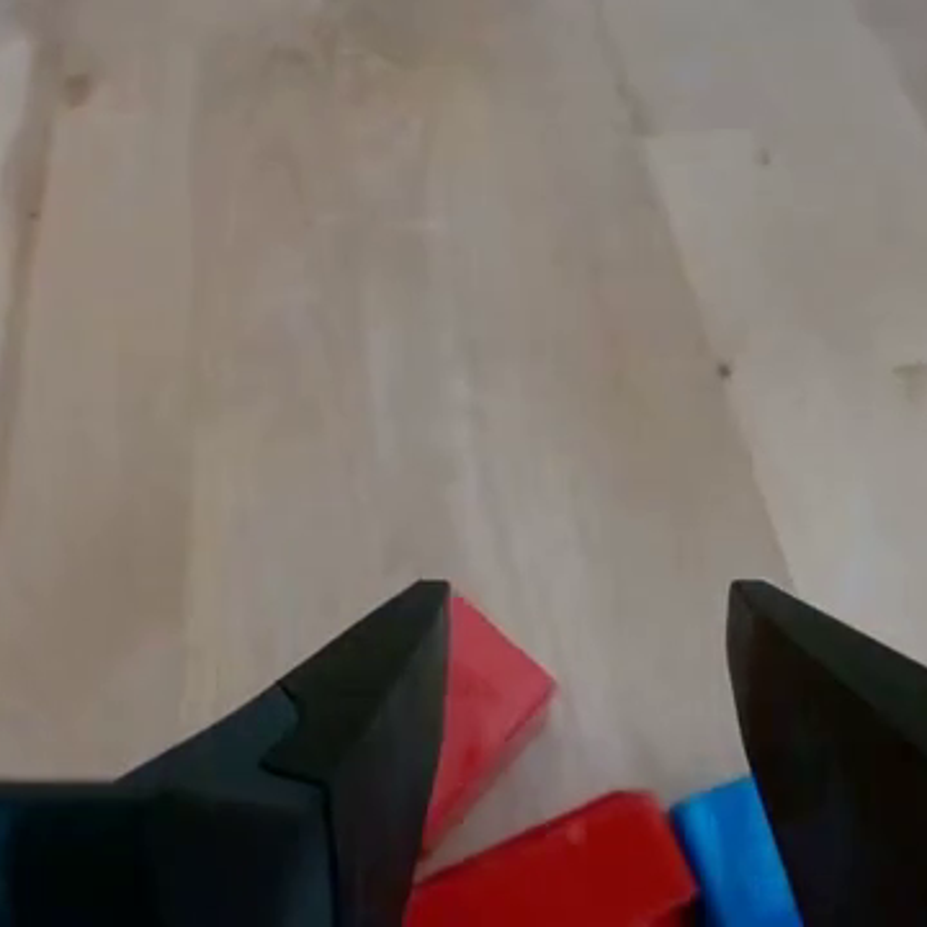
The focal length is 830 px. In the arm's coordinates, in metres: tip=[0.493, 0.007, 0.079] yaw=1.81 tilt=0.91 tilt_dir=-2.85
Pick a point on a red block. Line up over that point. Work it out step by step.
Red block: at (593, 871)
Going straight down, the gripper lands at: (582, 750)
Offset right in the image ≈ 0.000 m
Offset up in the image ≈ -0.027 m
Image right, in the arm's axes = (cos(yaw), sin(yaw)) = (cos(1.81), sin(1.81)) = (-0.237, 0.972)
Image up, in the arm's axes = (-sin(yaw), cos(yaw)) = (-0.972, -0.237)
Move = offset right × image right + offset up × image up = 0.000 × (-0.237, 0.972) + (-0.027) × (-0.972, -0.237) = (0.026, 0.006) m
Goal = tip + move = (0.493, 0.007) + (0.026, 0.006) = (0.519, 0.013) m
Length of the move = √(0.026² + 0.006²) = 0.027 m
Lined up already (within 0.02 m)? 0.027 ≥ 0.02, so no
